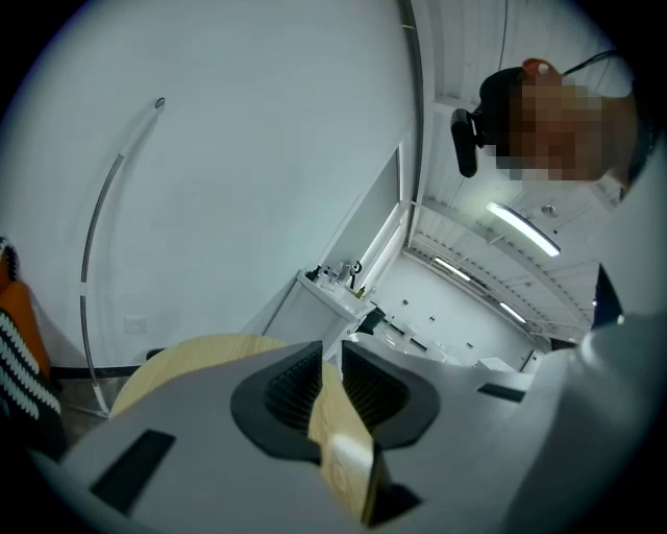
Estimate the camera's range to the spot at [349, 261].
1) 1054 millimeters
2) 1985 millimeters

2

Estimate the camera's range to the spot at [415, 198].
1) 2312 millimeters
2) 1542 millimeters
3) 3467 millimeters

1

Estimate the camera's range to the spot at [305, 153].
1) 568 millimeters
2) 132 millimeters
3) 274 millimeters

1

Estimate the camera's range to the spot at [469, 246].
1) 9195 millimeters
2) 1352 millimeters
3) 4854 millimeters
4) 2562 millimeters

4

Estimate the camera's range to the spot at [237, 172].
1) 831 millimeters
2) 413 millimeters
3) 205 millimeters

2

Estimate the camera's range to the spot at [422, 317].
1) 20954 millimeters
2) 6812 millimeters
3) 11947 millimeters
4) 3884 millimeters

4

